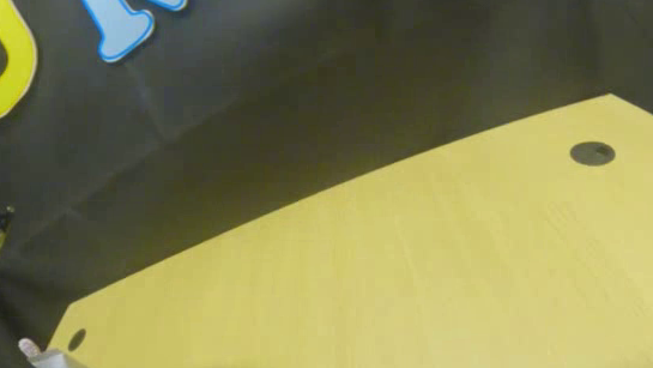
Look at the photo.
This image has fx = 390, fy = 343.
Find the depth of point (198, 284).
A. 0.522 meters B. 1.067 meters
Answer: A
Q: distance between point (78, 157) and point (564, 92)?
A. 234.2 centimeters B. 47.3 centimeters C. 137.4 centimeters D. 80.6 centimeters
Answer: D
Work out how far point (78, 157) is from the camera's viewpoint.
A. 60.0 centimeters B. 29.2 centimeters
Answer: A
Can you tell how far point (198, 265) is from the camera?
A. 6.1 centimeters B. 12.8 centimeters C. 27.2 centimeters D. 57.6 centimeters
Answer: D
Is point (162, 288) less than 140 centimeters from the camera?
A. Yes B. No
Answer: A
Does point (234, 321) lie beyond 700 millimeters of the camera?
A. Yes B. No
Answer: B
